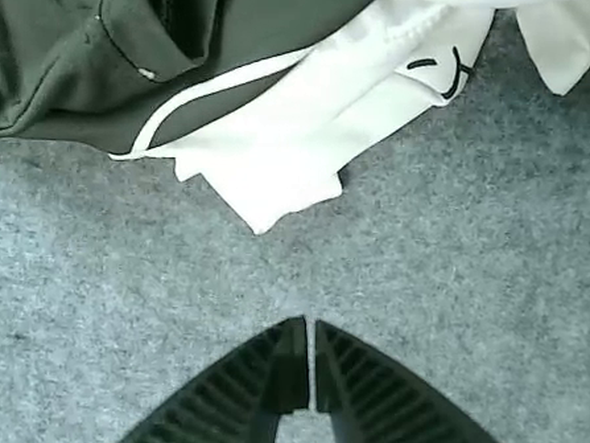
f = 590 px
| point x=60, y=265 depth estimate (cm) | 27.2 |
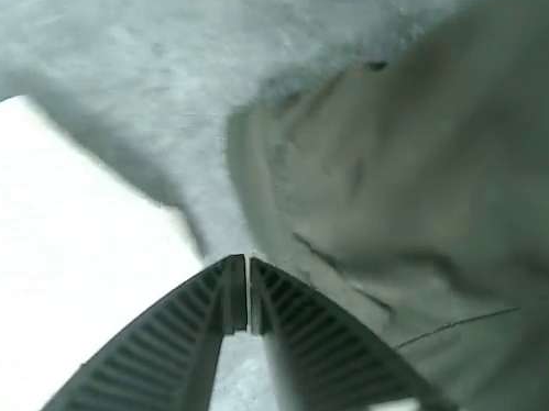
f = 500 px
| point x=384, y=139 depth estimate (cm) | 22.3 |
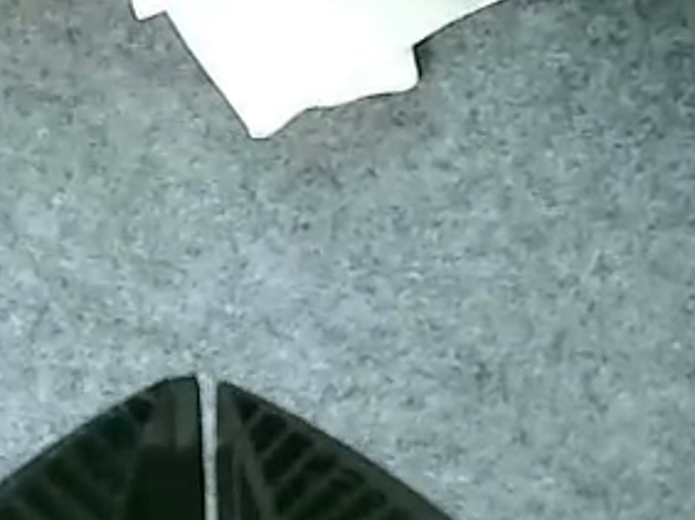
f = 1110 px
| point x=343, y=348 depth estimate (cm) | 25.4 |
